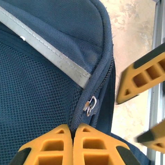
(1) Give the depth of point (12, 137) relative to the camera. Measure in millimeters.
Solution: Roughly 126 mm from the viewpoint.
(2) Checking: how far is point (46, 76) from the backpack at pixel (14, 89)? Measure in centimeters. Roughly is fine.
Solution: About 4 cm.
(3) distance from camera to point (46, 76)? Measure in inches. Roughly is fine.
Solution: Roughly 5 in from the viewpoint.
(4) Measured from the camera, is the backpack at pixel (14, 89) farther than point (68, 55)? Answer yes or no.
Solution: yes
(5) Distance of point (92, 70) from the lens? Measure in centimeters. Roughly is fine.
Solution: It's 9 cm away.
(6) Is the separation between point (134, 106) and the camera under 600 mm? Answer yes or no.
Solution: yes
